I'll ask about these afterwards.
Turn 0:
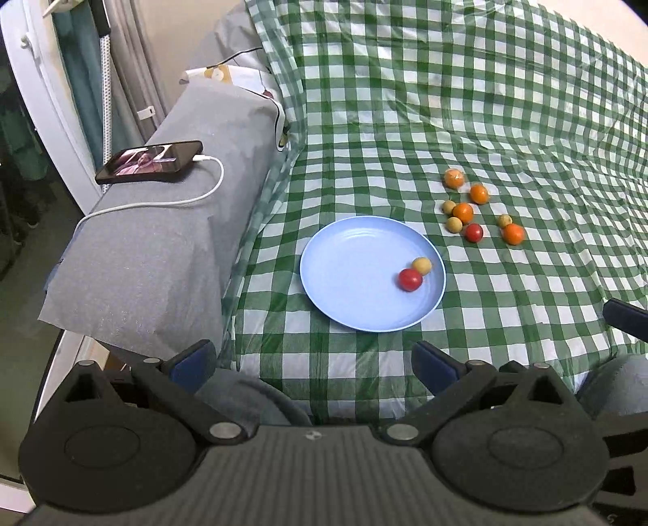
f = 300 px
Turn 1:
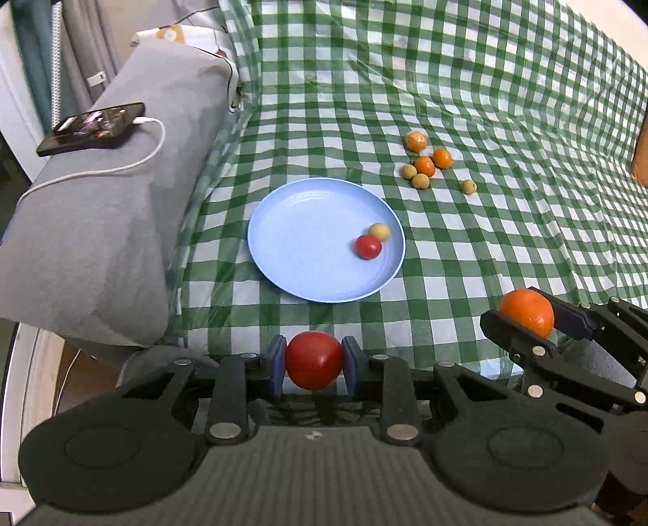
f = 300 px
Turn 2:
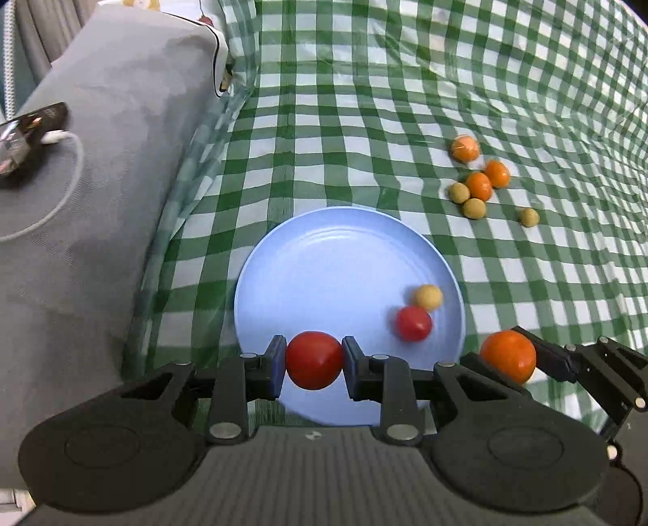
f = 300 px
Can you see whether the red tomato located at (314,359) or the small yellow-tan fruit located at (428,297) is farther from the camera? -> the small yellow-tan fruit
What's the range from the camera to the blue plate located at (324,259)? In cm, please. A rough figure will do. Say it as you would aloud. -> twenty-eight centimetres
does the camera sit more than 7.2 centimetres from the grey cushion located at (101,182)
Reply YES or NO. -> YES
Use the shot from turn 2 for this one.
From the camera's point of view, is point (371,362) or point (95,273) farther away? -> point (95,273)
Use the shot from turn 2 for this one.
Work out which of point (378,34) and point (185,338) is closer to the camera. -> point (185,338)
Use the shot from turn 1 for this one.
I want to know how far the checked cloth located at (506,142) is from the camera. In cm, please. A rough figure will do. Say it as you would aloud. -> fifty-six centimetres
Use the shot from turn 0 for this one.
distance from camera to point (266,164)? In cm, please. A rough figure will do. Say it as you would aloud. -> fifty-one centimetres
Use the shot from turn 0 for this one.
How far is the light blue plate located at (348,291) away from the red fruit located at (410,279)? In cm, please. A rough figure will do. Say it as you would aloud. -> eight centimetres
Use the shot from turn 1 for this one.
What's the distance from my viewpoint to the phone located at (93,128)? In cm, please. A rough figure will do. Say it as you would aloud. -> twenty-five centimetres
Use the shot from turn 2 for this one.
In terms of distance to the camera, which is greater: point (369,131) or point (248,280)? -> point (369,131)
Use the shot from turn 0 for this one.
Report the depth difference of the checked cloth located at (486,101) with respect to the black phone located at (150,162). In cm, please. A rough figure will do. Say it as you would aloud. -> twenty-five centimetres
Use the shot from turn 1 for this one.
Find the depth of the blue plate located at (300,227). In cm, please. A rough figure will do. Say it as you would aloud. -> thirty-nine centimetres
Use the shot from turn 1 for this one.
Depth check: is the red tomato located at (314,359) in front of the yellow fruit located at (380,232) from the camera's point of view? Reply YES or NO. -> YES
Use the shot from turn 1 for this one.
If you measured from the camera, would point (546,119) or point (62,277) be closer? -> point (62,277)
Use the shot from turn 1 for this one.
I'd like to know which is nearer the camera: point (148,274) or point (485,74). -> point (148,274)
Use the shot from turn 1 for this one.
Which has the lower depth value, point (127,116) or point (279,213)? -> point (127,116)
